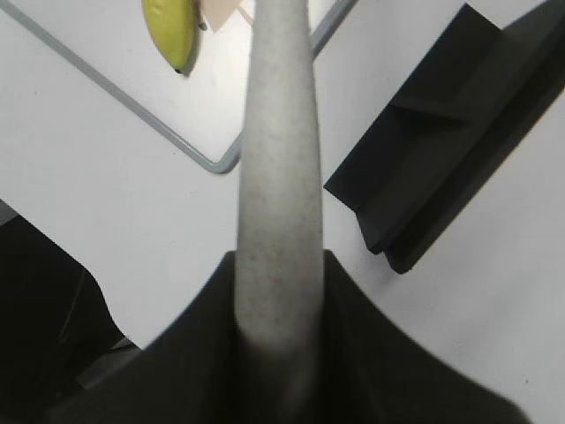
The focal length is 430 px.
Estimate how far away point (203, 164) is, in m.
0.322
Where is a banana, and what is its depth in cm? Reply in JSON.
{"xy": [169, 18], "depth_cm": 28.2}
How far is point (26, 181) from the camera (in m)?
0.345
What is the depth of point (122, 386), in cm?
6.3
